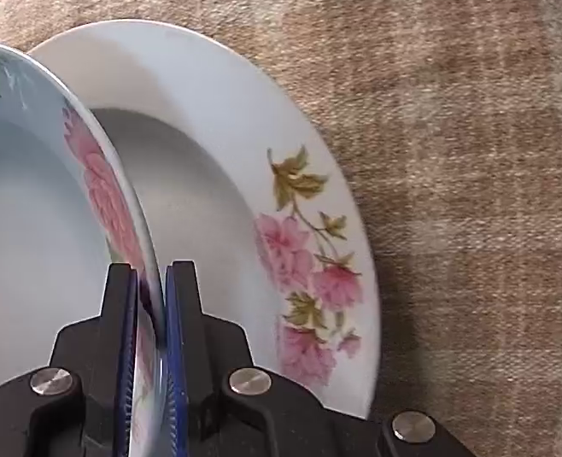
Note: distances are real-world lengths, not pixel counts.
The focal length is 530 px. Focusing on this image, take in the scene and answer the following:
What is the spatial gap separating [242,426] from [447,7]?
0.424 ft

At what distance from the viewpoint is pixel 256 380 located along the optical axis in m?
0.084

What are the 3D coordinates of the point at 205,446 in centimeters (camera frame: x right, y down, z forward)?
(-1.0, 3.3, 7.4)

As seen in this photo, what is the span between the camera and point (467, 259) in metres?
0.149

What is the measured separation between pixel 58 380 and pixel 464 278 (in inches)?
4.51

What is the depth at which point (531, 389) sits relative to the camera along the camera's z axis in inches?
5.57

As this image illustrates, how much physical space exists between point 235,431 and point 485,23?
12.9 centimetres

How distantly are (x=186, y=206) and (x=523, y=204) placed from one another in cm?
10.8

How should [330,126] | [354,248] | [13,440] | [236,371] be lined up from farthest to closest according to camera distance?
1. [330,126]
2. [354,248]
3. [236,371]
4. [13,440]

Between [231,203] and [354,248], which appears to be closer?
[354,248]

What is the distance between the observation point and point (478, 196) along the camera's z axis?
0.481ft

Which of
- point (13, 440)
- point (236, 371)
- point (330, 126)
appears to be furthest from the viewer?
point (330, 126)

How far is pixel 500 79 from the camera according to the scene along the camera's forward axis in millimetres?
141

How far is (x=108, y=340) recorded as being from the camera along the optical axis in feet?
0.301

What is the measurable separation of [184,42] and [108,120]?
4.4 cm

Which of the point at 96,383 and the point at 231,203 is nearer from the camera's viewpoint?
the point at 96,383

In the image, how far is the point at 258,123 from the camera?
0.144 metres

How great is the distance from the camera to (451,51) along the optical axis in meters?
0.146

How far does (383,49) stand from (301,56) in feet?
0.090

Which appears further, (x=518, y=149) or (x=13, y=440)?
(x=518, y=149)

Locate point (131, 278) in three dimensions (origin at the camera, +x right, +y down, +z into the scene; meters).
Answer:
(-0.032, 0.011, 0.112)

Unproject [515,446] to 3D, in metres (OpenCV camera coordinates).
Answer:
(0.076, 0.069, 0.143)

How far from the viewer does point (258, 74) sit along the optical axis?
14.1cm
